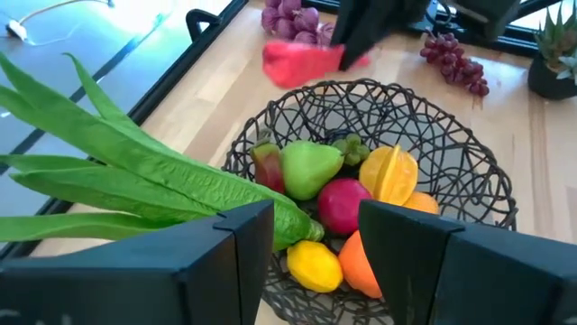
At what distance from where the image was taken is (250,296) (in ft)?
0.250

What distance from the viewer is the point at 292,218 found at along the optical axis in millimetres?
303

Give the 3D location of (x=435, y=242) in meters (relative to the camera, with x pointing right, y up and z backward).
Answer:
(0.034, -0.018, -0.068)

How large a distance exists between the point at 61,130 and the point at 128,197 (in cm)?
4.9

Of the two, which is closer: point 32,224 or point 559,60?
point 32,224

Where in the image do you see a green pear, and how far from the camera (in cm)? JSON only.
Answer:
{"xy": [309, 169], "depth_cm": 36.5}

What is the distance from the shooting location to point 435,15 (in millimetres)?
622

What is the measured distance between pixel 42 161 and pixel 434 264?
0.647 ft

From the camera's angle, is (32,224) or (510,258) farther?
(32,224)

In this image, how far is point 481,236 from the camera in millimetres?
61

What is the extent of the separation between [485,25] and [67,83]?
6.832 feet

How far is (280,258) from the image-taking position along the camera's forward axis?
0.352 m

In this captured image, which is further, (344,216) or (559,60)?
(559,60)

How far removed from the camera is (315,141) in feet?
1.493

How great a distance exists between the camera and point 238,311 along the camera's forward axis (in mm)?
67

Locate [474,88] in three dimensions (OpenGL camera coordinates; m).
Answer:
(0.341, 0.142, -0.536)

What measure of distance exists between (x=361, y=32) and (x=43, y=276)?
10.33 inches

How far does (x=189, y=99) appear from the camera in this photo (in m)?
0.525
